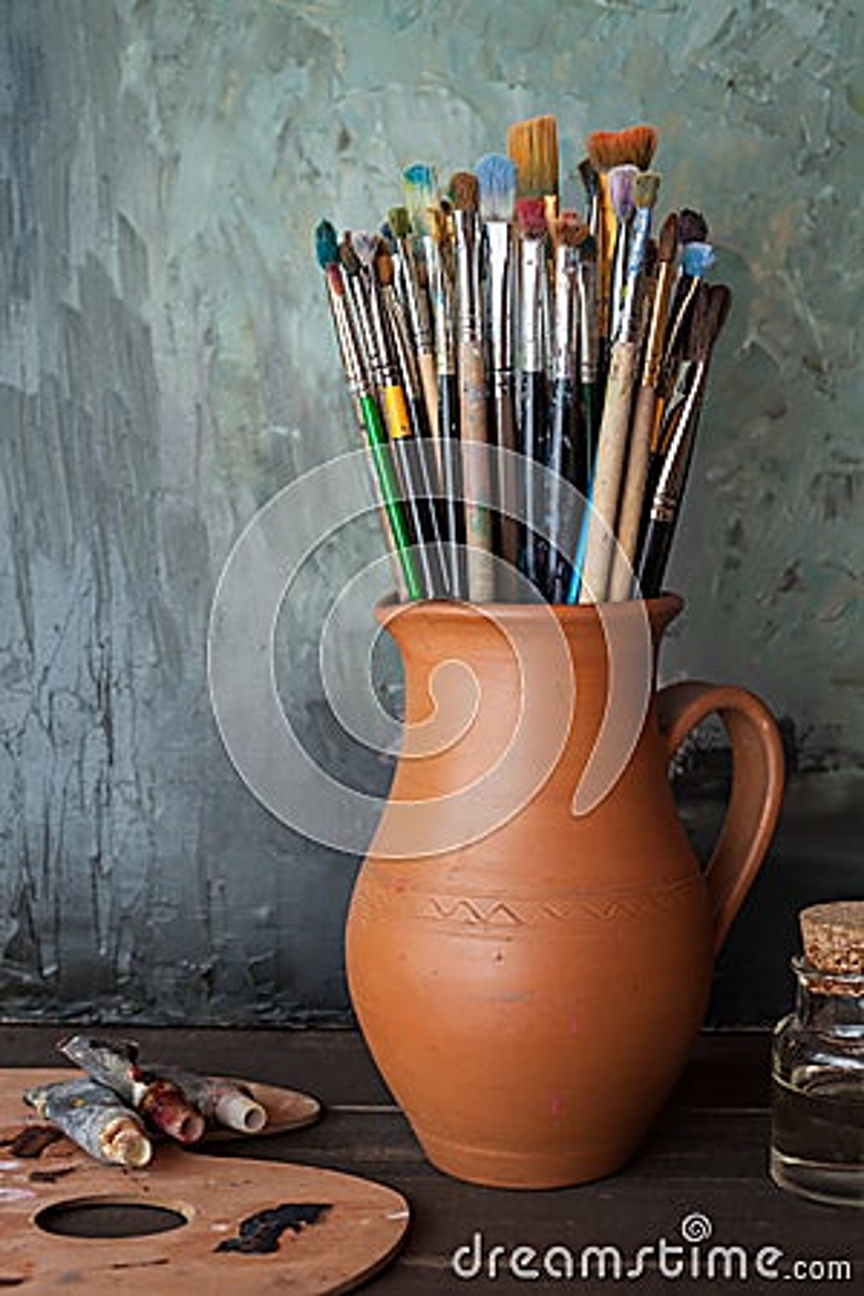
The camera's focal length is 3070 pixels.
the paintbrush at pixel [473, 390] camera range = 116.4cm
camera-to-bundle of paintbrushes at pixel [531, 372] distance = 117.2cm
estimated depth of the terracotta jug at pixel [548, 885] = 115.0cm
camera-to-crumpled paint tube at pixel [136, 1084] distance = 121.3cm
Euclidean distance the crumpled paint tube at pixel [136, 1084] to the bundle of paintbrushes at pixel [531, 372] = 32.0cm
depth at the jug handle at pixel [744, 784] = 123.9cm
the point at [770, 7] z-depth = 133.8cm
